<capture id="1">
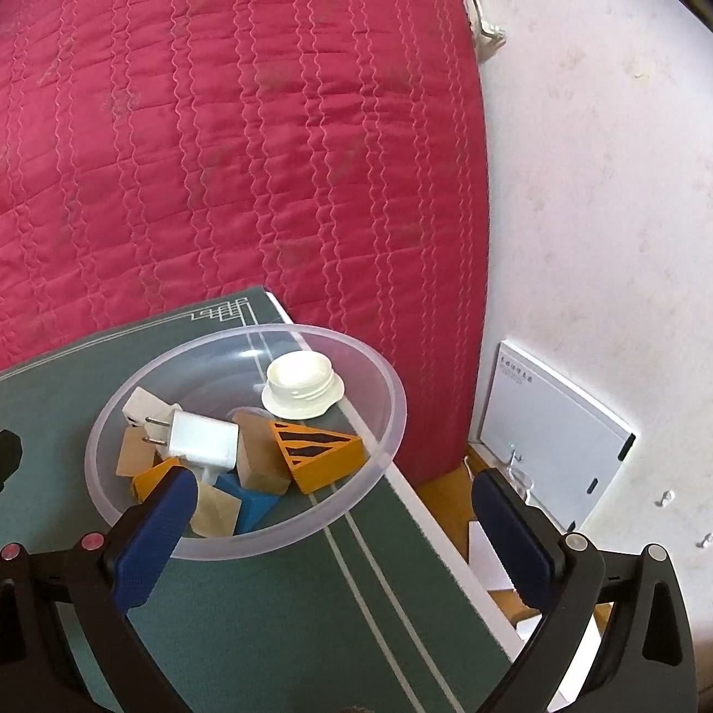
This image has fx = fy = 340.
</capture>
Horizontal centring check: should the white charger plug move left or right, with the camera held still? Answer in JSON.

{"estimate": "right"}

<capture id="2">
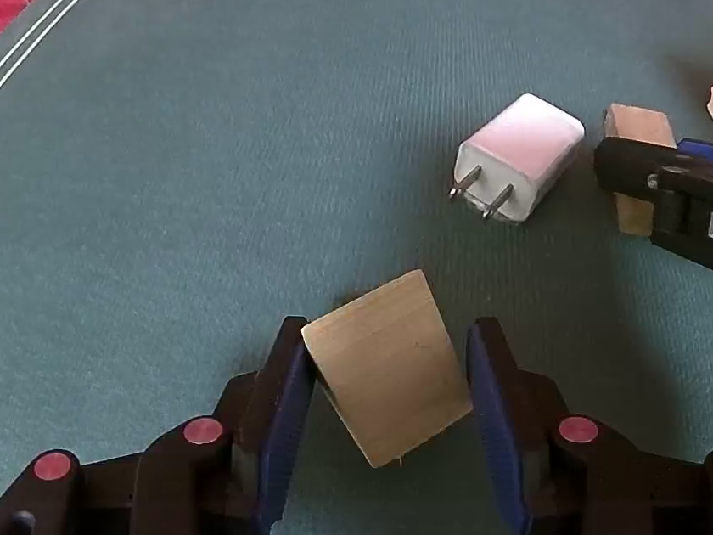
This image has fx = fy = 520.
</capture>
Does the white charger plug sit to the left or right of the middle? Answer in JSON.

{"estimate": "right"}

